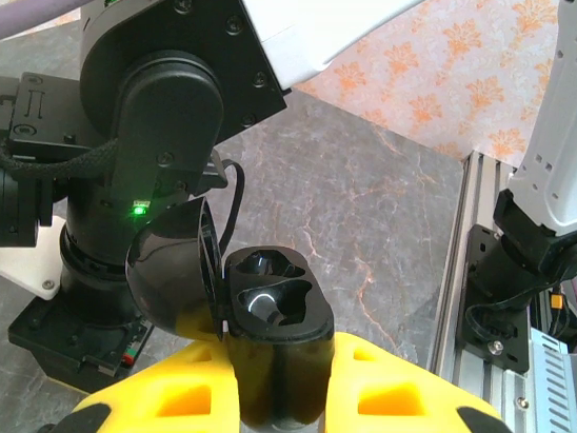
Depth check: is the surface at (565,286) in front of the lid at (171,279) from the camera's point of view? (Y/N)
N
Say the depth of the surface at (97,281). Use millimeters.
Depth: 207 millimeters.
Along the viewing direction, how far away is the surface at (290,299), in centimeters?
The camera is 8.5 centimeters from the surface at (290,299).
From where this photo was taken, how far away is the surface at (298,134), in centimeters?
Close to 61.4 centimeters.
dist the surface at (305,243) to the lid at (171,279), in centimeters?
roughly 39.3 centimeters
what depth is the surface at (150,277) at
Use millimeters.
Around 70 millimeters.
